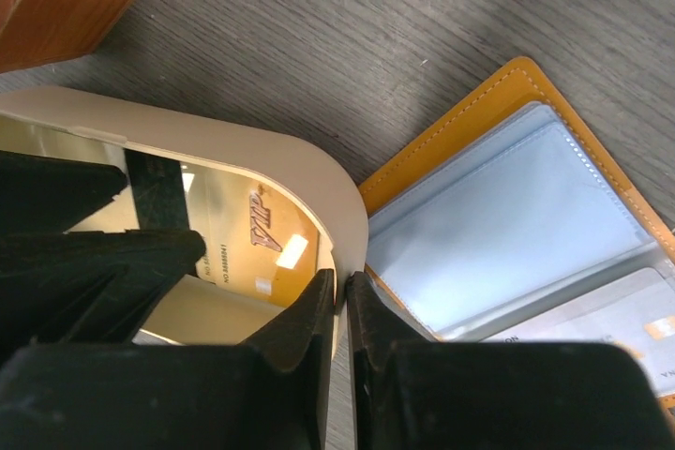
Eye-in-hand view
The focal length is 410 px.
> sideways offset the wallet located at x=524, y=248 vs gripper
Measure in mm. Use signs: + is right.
+69
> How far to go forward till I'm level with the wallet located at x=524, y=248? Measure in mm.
9
